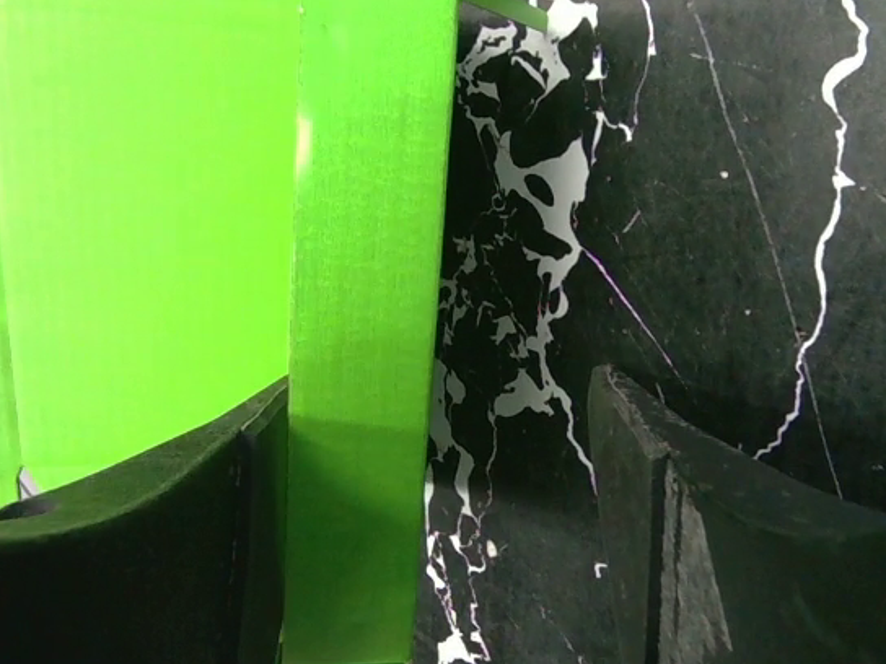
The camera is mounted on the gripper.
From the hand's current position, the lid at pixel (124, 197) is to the left.
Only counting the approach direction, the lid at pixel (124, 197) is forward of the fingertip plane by 3.4 cm.
